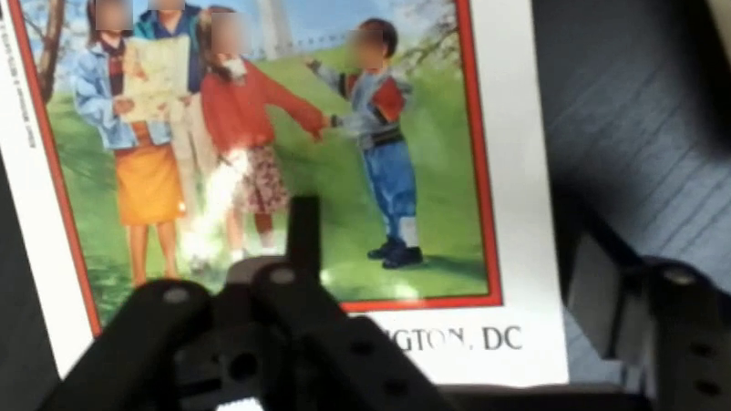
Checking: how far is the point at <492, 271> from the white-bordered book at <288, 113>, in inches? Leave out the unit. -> 2.6
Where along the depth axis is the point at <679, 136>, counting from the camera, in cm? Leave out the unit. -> 16.6
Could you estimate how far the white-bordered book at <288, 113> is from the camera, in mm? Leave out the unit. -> 167
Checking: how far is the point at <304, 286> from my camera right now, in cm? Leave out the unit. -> 12.0
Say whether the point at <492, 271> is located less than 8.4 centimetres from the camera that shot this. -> no
